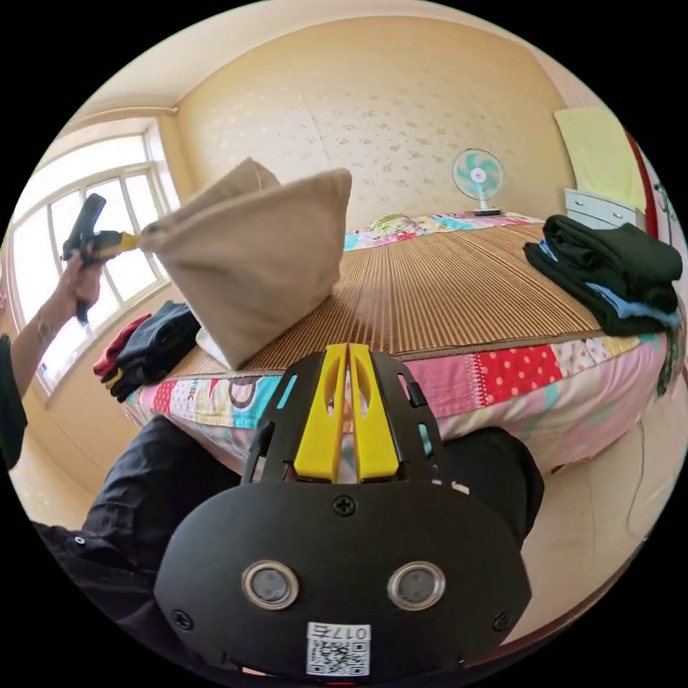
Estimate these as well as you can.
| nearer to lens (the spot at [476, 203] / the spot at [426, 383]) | the spot at [426, 383] |
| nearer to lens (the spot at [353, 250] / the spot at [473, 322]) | the spot at [473, 322] |
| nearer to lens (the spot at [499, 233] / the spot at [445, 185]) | the spot at [499, 233] |
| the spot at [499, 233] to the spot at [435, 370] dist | 0.953 metres |
